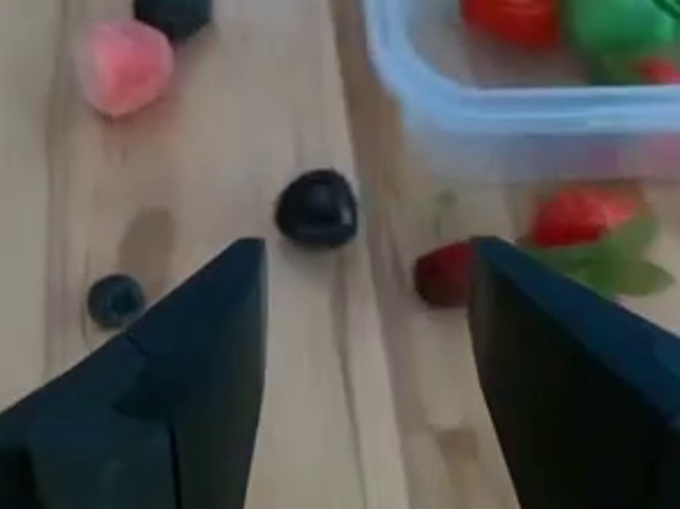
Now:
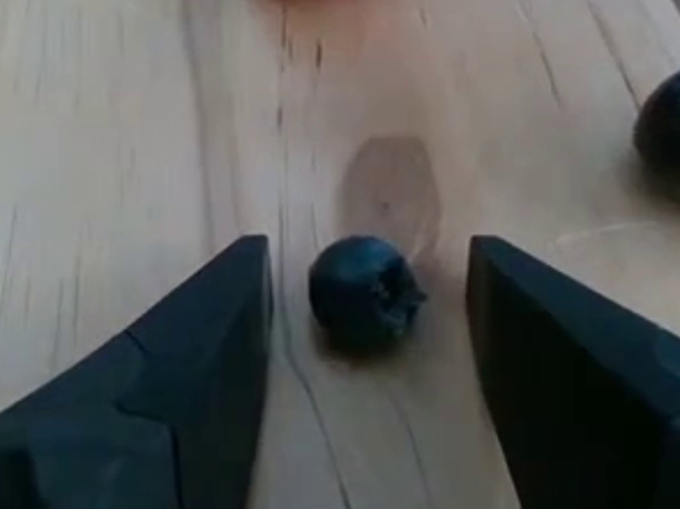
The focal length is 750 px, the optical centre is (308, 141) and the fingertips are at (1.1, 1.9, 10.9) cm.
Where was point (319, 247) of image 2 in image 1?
[95, 280]
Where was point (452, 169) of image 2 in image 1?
[185, 227]
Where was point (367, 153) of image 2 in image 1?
[140, 218]
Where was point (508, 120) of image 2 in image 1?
[221, 196]
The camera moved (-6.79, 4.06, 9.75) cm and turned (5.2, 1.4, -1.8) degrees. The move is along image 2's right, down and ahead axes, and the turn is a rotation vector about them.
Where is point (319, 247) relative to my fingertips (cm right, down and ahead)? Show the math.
Match in image 1: (95, 280)
Lens distortion: small
With the camera's turn undone = (95, 280) rotated by (-5.2, -1.4, 1.8) degrees = (65, 346)
Shift in x = 65 - 319 = -254 px
Pixels from centre = 65 - 308 = -243 px
Depth = (focal length * move right - pixels from centre * move ahead) / shift = (750 * (-6.79) - (-243) * 9.75) / (-254) = (-5092.5 - (-2369.25)) / (-254) = -2723.25 / (-254) = 10.7 cm
Right of the camera = (x - centre x) * depth / focal length = (319 - 308) * 10.7 / 750 = 0.2 cm
Down from the camera = (y - centre y) * depth / focal length = (247 - 141) * 10.7 / 750 = 1.5 cm
Offset = (right, down, depth) - fingertips = (0.2, 1.5, 10.7) - (1.1, 1.9, 10.9) = (-0.9, -0.4, -0.2) cm
If I closed now, would that point be between the fingertips? yes
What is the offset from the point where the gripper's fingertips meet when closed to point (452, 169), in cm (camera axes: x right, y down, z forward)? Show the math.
Match in image 1: (185, 227)
Lens distortion: small
With the camera's turn undone = (185, 227) rotated by (-5.2, -1.4, 1.8) degrees = (160, 293)
Shift in x = 160 - 452 = -292 px
Pixels from centre = 160 - 308 = -148 px
Depth = (focal length * move right - pixels from centre * move ahead) / shift = (750 * (-6.79) - (-148) * 9.75) / (-292) = (-5092.5 - (-1443)) / (-292) = -3649.5 / (-292) = 12.5 cm
Right of the camera = (x - centre x) * depth / focal length = (452 - 308) * 12.5 / 750 = 2.4 cm
Down from the camera = (y - centre y) * depth / focal length = (169 - 141) * 12.5 / 750 = 0.5 cm
Offset = (right, down, depth) - fingertips = (2.4, 0.5, 12.5) - (1.1, 1.9, 10.9) = (1.3, -1.4, 1.6) cm
If I closed now, would that point be between the fingertips? no
